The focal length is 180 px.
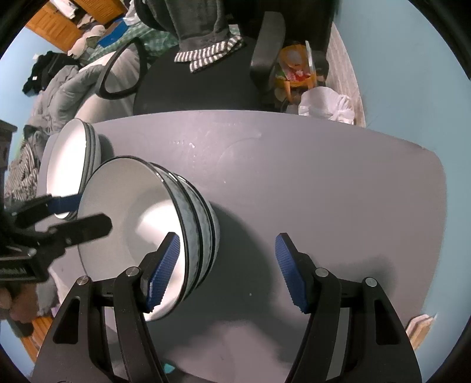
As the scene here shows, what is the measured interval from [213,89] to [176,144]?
1.141 feet

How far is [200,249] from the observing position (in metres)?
0.10

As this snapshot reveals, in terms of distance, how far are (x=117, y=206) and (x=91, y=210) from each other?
26 mm

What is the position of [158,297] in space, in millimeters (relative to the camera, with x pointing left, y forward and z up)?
(33, 70, -50)

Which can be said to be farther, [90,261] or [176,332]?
[176,332]

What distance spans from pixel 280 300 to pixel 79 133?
15.88 inches

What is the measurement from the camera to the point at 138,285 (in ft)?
0.22

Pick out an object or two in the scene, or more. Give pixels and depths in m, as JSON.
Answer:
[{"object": "table", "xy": [294, 183], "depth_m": 0.172}]

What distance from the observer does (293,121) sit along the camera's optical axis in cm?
17.9

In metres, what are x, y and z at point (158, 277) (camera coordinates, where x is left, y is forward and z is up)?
(0.033, 0.075, -0.041)

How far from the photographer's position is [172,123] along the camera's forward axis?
0.710 feet

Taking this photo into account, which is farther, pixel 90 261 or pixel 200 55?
pixel 200 55

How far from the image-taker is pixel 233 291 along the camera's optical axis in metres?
0.17

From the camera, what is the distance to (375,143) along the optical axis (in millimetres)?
150

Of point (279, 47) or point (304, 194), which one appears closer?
point (304, 194)

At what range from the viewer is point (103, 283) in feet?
0.21

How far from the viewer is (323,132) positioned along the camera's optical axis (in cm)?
16.9

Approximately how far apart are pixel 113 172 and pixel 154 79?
1.966 feet
